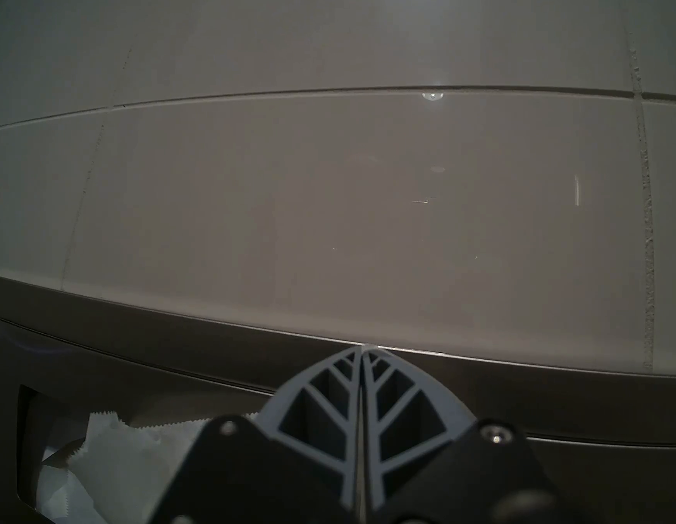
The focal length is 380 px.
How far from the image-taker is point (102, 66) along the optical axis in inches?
9.58

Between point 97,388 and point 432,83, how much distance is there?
0.749 ft

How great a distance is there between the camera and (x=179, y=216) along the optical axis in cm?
19.8

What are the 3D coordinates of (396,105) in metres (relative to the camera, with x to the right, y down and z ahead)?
(0.028, -0.075, 0.174)

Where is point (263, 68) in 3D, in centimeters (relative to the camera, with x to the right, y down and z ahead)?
(-4.2, -10.6, 20.1)

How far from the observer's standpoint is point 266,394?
161 mm

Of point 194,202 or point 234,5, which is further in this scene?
point 234,5

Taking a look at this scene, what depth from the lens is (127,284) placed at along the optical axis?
200 mm

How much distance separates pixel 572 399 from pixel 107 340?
0.215 m

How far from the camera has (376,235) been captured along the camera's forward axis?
0.166 meters

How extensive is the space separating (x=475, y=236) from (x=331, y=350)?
77mm

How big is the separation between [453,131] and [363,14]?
0.287 ft

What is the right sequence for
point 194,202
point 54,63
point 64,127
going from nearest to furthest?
point 194,202 < point 64,127 < point 54,63

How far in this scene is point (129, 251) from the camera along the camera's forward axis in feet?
0.669

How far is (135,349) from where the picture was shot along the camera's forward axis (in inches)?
7.28

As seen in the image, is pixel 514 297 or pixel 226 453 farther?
pixel 514 297

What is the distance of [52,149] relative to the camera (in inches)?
9.54

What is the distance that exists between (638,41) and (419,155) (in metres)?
0.122

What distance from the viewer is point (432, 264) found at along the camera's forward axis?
0.157 m

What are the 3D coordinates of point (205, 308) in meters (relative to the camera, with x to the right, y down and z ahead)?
(-0.065, 0.023, 0.184)

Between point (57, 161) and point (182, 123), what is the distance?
106 mm

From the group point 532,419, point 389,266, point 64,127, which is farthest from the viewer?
point 64,127

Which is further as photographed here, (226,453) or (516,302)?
(516,302)
